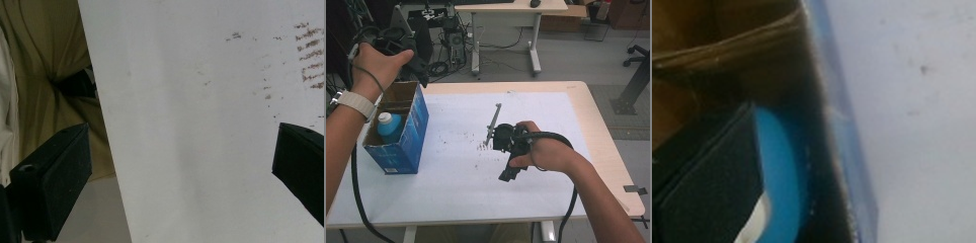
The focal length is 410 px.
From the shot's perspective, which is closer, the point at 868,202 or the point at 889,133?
the point at 868,202

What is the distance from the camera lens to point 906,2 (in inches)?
14.36

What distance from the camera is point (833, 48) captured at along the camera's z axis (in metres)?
0.34

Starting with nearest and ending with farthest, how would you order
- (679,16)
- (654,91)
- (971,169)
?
(654,91), (679,16), (971,169)

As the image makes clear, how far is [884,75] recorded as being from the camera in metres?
0.37

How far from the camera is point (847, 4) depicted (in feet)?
1.22

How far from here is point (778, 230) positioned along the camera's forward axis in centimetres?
22.2

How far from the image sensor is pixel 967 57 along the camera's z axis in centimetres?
36.1

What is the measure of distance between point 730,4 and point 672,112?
5.97 inches

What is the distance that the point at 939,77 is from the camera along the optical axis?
36.6 centimetres

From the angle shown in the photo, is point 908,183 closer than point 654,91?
No

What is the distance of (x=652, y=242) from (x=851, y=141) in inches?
9.57

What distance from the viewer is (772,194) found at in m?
0.22

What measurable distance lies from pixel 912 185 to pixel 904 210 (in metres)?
0.02

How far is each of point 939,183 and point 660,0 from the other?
0.27 m

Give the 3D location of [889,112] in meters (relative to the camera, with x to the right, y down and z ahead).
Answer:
(0.071, -0.008, 0.376)

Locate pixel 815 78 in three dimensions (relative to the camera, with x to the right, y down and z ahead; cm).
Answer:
(0.2, -2.2, 21.3)

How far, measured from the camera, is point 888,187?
0.38 m

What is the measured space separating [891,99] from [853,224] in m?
0.18

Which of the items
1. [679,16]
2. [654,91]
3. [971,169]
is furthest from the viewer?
[971,169]

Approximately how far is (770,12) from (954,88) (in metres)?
0.18

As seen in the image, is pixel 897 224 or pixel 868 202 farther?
pixel 897 224

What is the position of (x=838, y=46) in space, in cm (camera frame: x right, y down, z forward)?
(2.3, -6.9, 37.7)
